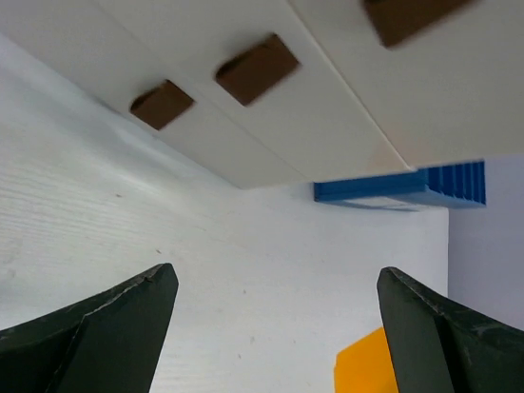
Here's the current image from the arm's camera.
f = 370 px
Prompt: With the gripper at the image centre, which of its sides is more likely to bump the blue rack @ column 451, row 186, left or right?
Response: right

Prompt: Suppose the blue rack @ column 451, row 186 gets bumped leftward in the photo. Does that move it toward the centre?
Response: yes

